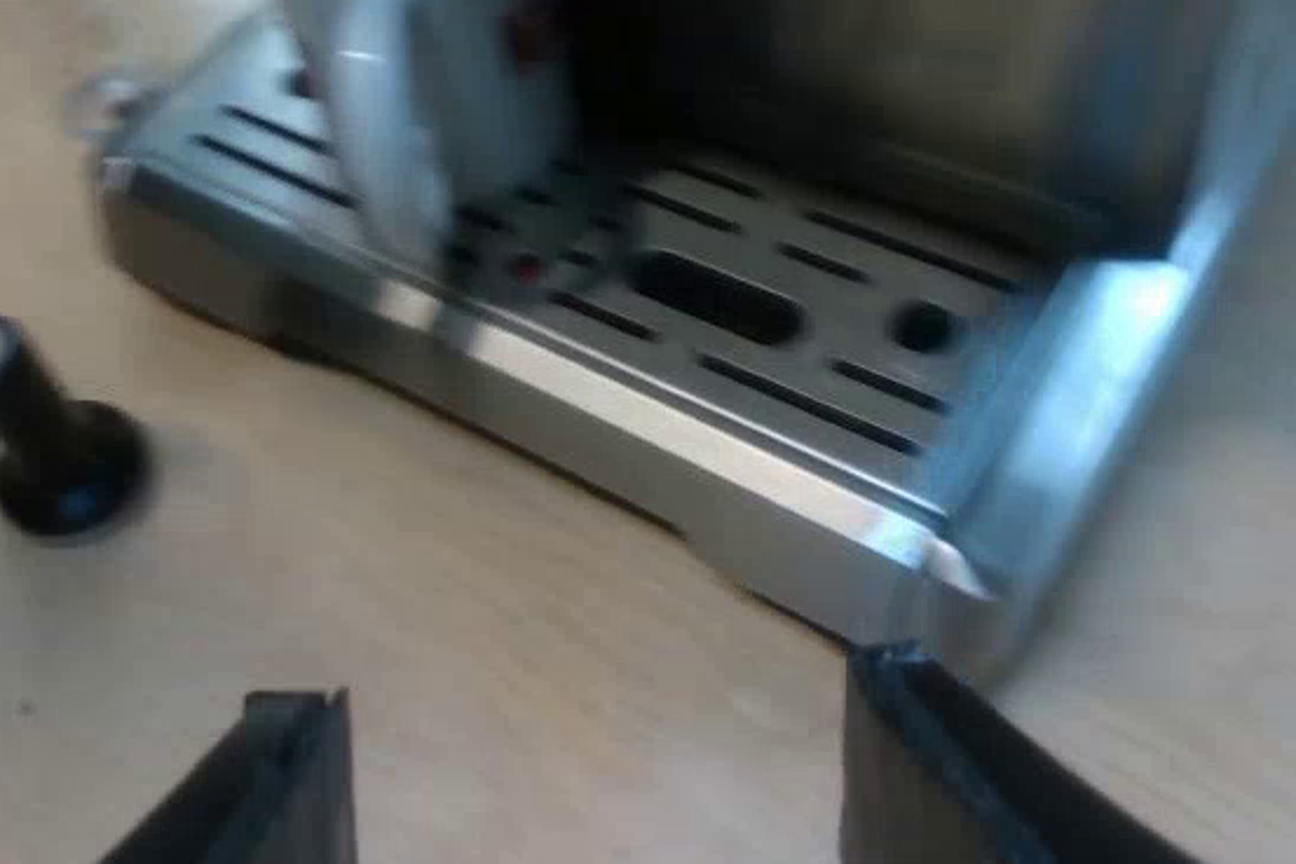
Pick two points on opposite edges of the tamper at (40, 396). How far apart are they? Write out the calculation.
True span ~ 7.1 cm
Endpoints: (8, 319), (96, 529)
Span in pixels = sqrt((96 - 8)**2 + (529 - 319)**2) = 228 px
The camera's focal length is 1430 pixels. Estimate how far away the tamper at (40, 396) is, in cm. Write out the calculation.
Depth = focal length * true span / span in pixels = 1430 * 7.1 / 228 = 44.5 cm
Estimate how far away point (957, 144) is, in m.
0.41
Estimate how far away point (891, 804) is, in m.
0.11
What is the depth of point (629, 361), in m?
0.40
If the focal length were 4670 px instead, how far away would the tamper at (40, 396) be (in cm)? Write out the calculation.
Depth = focal length * true span / span in pixels = 4670 * 7.1 / 228 = 145.4 cm
